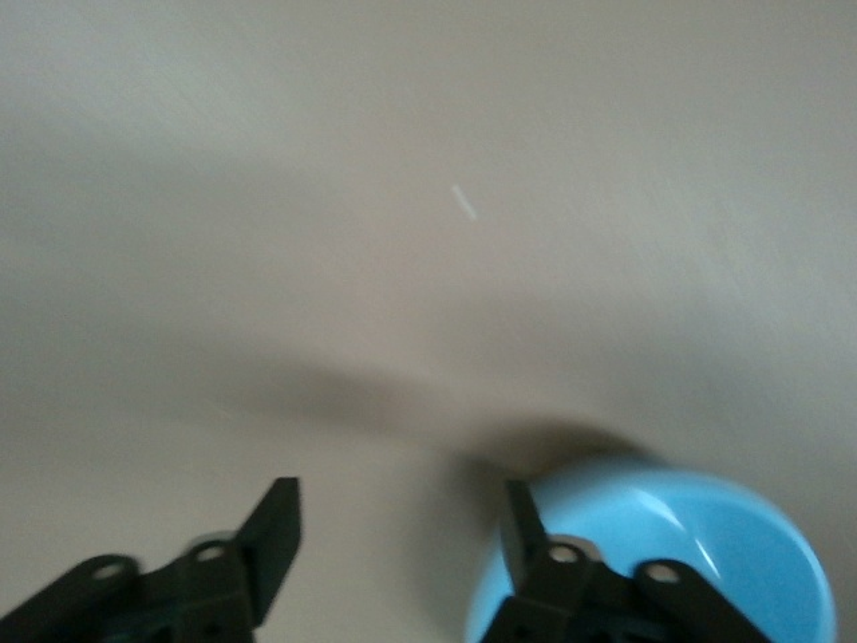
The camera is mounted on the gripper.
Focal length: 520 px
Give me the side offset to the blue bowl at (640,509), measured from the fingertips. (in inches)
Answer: Roughly 4.0 in to the right for the blue bowl at (640,509).
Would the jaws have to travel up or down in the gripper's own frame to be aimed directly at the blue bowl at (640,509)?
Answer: To aim directly at the blue bowl at (640,509), the end effector must shift, in its own frame, down.
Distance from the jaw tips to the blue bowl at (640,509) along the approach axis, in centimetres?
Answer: Still 6.0 cm.
